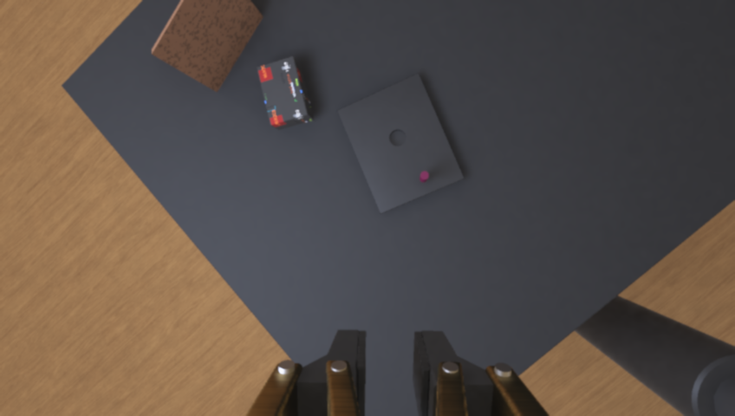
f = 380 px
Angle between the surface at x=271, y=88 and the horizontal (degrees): 0
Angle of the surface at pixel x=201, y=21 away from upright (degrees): 0
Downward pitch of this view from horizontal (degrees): 83
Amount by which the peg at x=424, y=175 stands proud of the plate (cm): 4
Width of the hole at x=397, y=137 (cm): 2
